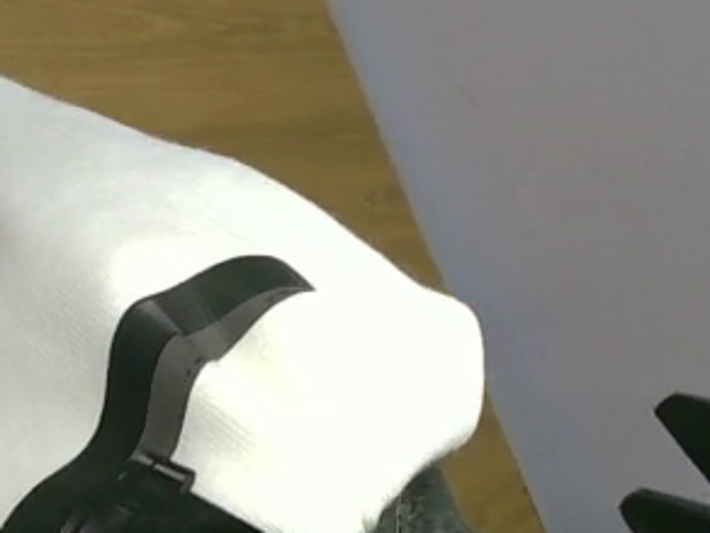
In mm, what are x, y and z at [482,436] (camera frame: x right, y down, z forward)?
(111, 147, 809)

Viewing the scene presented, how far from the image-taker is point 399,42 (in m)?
0.896

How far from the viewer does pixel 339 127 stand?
0.841m

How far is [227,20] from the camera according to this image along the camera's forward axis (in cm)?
80.4

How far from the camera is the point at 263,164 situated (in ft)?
2.502

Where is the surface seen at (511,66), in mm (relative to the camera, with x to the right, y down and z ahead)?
(134, -168, 821)

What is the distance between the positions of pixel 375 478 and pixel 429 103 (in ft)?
2.604

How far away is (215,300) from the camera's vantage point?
0.123m

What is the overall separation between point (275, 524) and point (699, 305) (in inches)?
27.45

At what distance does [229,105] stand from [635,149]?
322 mm

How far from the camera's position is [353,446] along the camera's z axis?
0.114 m

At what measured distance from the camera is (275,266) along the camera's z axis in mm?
130

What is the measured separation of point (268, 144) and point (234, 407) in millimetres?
676

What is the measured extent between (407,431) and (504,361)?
0.761 meters

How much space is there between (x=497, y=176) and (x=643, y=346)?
197 millimetres

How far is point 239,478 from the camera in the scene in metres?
0.107

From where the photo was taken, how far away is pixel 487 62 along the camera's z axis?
2.744 ft

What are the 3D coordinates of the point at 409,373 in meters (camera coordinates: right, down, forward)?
(0.007, 0.015, 0.128)
